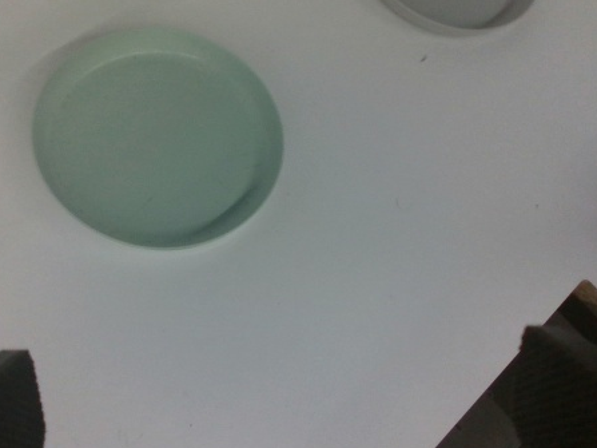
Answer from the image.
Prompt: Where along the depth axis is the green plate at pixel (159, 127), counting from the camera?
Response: roughly 18.8 in

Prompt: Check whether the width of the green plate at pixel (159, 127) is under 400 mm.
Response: yes

